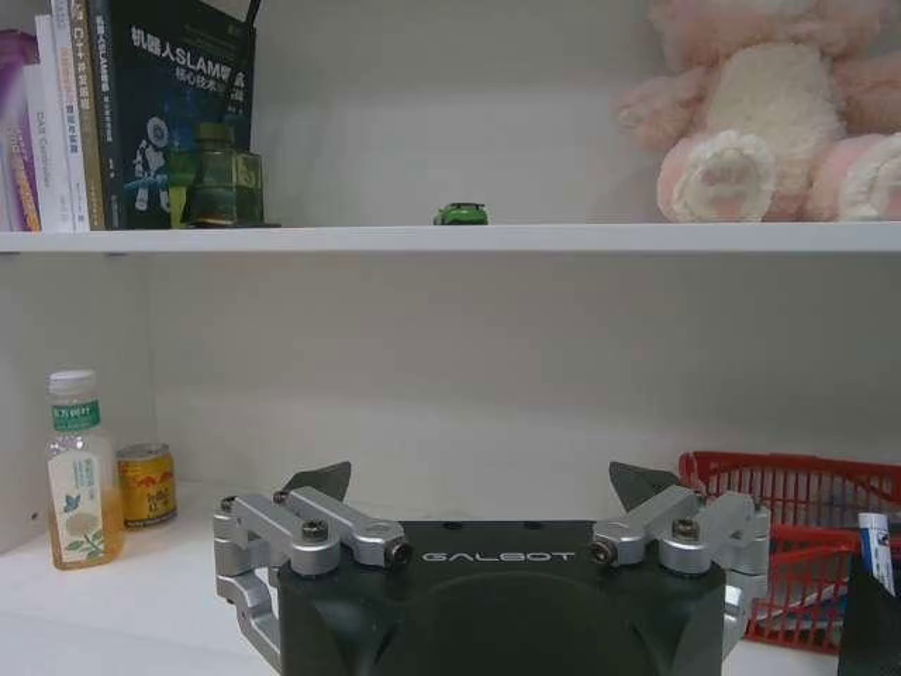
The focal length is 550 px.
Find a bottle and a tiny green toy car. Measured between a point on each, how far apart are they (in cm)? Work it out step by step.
Bottle: at (86, 500), depth ≈ 56.7 cm
Tiny green toy car: at (455, 214), depth ≈ 46.5 cm
Offset in the image plane ≈ 46.8 cm
Depth offset = 56.7 − 46.5 = 10.2 cm
Straight-line distance = √(offset in the image plane² + depth offset²) = √(46.8² + 10.2²) = 47.9 cm
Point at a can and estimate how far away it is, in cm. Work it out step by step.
Pixel: (145, 464)
Edge pixels: (143, 444), (152, 525)
Apparent span = √((152 − 143)² + (525 − 444)²) = 81 px
Real span ≈ 9.8 cm
Distance = focal length × real span / apparent span = 550 × 9.8 / 81 = 66.5 cm
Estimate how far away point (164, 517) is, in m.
0.667
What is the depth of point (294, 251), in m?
0.456
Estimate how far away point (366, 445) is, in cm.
72.4
